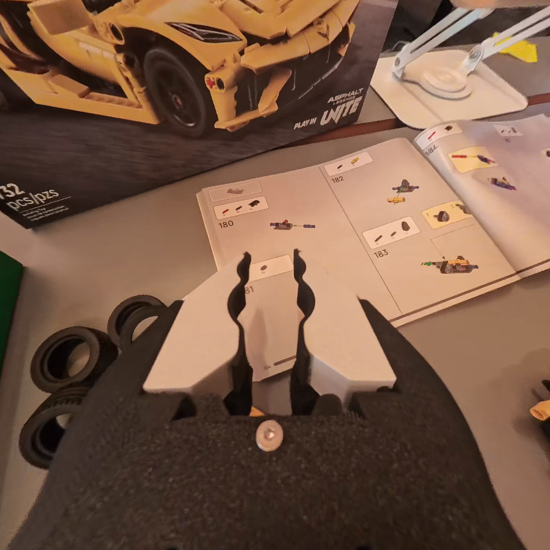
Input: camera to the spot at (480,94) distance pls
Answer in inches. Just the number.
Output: 13.8
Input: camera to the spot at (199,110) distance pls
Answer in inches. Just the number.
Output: 7.9
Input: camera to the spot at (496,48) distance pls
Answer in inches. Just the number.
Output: 13.3
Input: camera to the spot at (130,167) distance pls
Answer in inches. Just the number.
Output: 8.2
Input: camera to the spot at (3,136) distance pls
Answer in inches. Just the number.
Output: 6.0
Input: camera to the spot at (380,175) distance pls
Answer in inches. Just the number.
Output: 10.0
